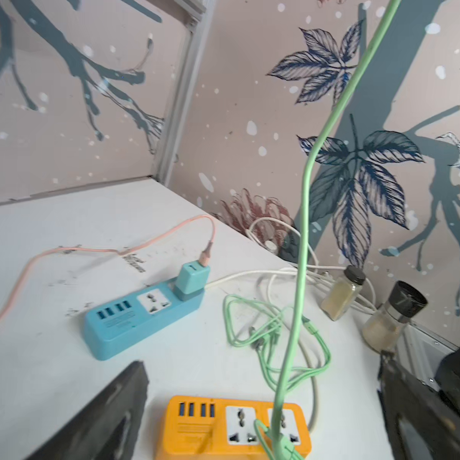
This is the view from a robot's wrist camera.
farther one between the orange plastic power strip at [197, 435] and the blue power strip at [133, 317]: The blue power strip
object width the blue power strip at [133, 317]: 6 cm
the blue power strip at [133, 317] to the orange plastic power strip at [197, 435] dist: 15 cm
